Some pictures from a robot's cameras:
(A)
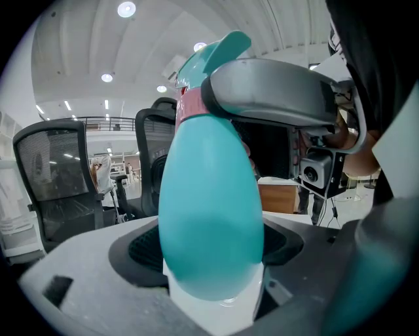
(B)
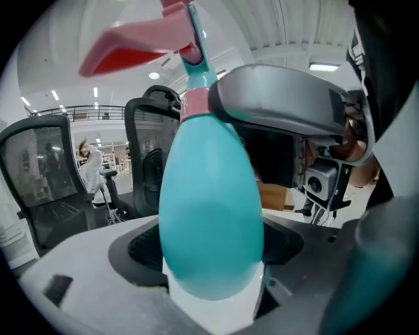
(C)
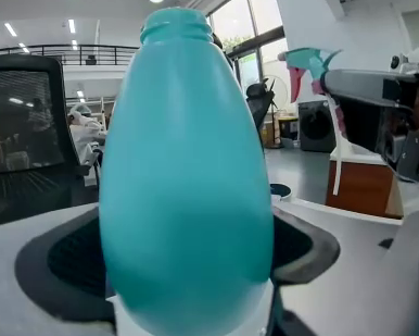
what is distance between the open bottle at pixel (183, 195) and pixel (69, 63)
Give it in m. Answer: 5.890 metres
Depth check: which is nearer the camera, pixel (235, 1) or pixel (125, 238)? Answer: pixel (125, 238)
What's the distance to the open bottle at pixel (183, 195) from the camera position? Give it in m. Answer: 0.067 metres
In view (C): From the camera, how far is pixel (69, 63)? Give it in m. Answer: 3.110 metres
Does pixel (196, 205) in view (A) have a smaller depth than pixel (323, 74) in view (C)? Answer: yes
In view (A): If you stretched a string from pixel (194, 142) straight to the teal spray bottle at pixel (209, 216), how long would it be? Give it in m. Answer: 0.052 metres
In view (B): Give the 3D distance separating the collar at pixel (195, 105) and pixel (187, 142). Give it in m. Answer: 0.035 metres
